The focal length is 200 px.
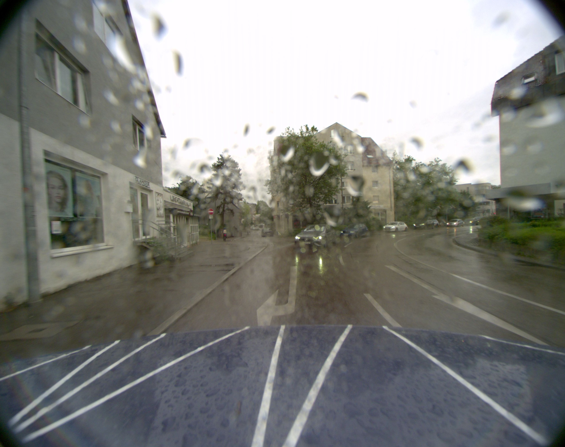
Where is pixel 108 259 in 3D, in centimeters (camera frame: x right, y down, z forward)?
(-566, 110, 643)

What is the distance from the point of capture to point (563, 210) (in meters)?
12.1

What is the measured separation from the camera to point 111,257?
258 inches

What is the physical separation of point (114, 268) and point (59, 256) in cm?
191

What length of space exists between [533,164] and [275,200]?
1176 inches

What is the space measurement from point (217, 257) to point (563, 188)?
20.2 meters

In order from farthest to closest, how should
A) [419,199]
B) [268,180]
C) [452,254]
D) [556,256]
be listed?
[419,199], [268,180], [452,254], [556,256]

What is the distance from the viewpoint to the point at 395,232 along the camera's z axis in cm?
2771

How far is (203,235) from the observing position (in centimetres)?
3015

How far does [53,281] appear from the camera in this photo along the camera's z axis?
15.0 feet

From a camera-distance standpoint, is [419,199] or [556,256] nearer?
[556,256]

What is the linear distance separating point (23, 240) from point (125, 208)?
3826 millimetres

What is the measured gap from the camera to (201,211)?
40.5 m

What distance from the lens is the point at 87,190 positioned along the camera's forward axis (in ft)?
19.6

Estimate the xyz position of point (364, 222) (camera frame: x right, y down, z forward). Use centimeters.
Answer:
(1127, -49, 2781)

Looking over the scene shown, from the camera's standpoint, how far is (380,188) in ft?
116

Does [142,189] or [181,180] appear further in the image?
[181,180]

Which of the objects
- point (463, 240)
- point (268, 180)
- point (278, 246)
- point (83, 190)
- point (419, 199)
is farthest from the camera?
point (419, 199)

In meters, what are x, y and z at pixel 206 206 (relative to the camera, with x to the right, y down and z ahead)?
(-17.15, -4.19, 43.98)

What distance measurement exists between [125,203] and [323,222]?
2185cm

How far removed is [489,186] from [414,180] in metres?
66.9

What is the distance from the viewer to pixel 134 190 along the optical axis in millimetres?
8447

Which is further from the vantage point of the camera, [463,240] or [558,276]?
[463,240]
